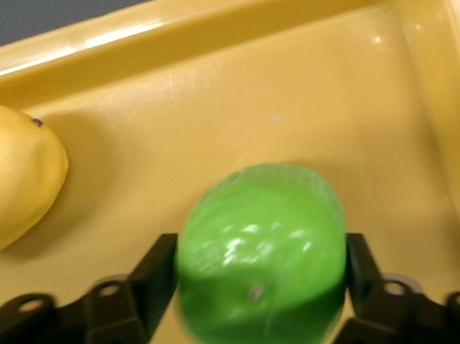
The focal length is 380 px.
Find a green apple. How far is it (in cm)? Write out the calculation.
Location: (262, 251)
Endpoints: (177, 258), (345, 258)
Span in the image = 345 - 177 = 168 px
Physical span ~ 5.9 cm
Distance = focal length * physical span / span in the image = 380 * 5.9 / 168 = 13.3 cm
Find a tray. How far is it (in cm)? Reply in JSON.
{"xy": [340, 60], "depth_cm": 19.3}
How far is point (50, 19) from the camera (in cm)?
19.4
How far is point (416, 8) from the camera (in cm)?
18.3
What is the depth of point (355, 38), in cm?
19.3
